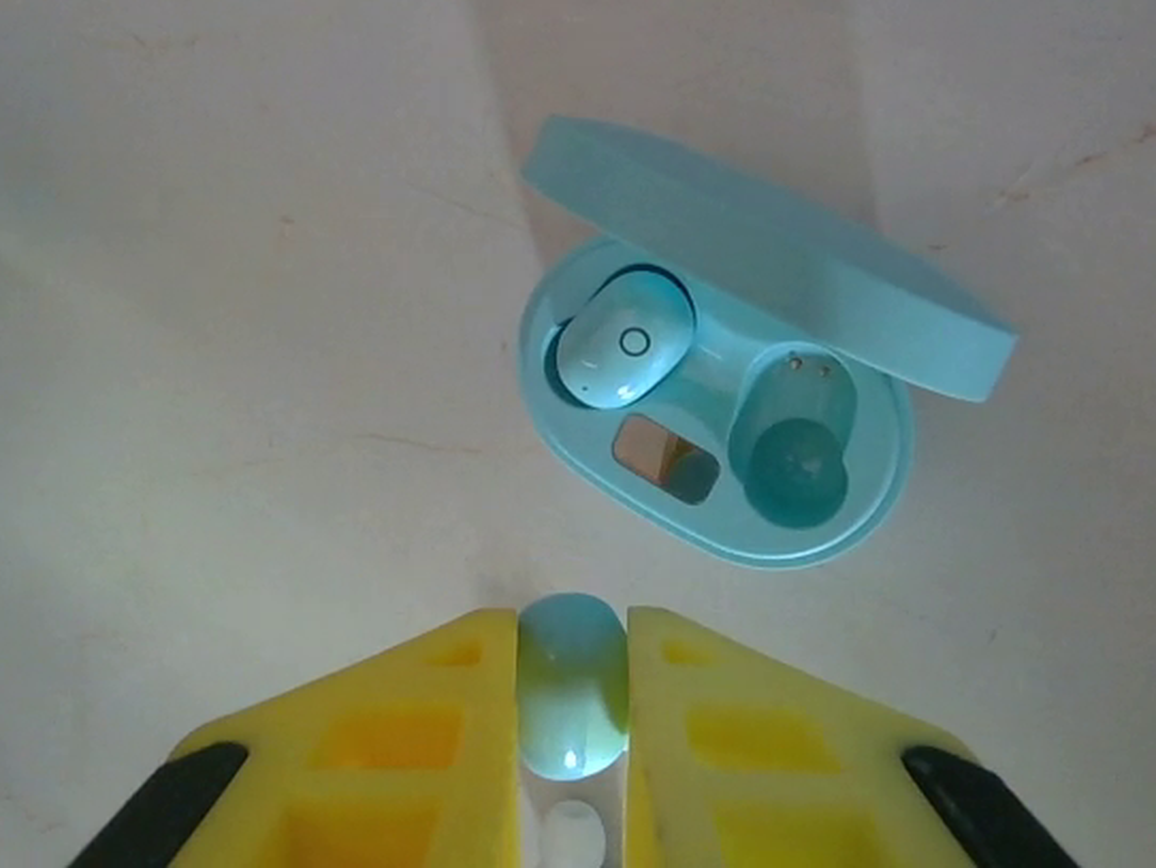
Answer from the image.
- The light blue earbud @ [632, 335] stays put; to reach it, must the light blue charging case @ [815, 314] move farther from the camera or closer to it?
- Farther.
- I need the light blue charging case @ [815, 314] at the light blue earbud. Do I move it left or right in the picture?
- Left.
